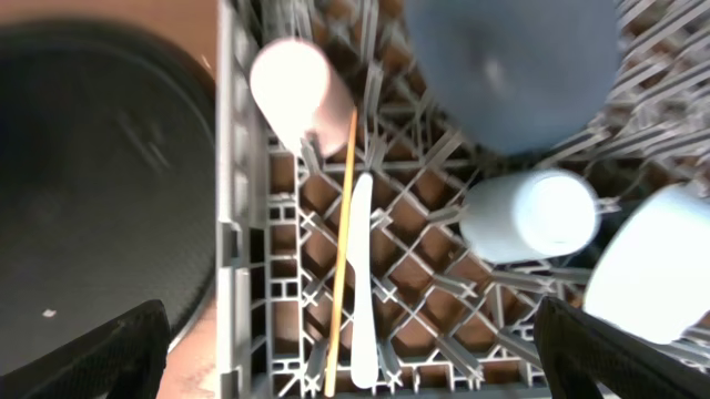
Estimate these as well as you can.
Is the gripper going to be short of the wooden chopstick even after moving 4.5 in in the direction it points? Answer yes or no. Answer: Yes.
Would you say the wooden chopstick is left or right of the gripper? Answer: My answer: left.
